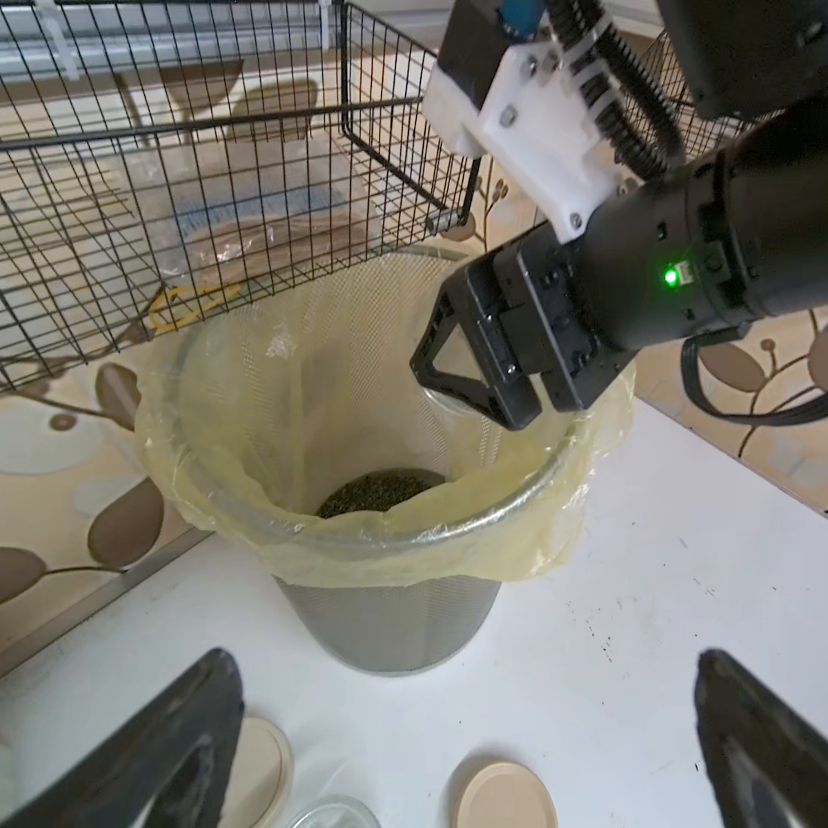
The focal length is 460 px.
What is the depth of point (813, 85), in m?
0.120
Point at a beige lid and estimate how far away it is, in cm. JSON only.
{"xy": [504, 797], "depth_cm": 37.8}
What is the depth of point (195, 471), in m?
0.229
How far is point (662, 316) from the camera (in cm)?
17.3
